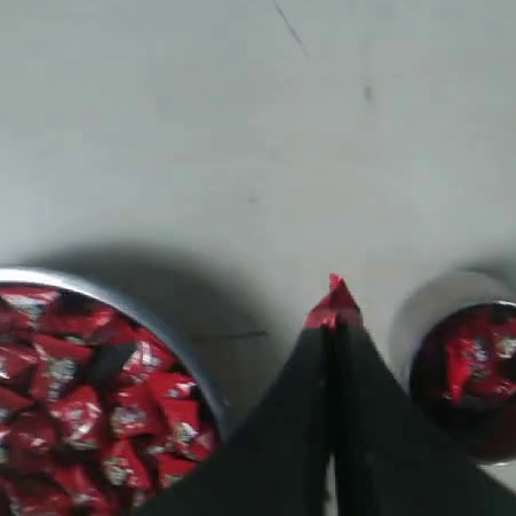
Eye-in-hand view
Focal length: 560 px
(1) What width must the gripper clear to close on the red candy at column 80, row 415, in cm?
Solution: 2.3 centimeters
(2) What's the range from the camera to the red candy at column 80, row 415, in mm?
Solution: 286 millimeters
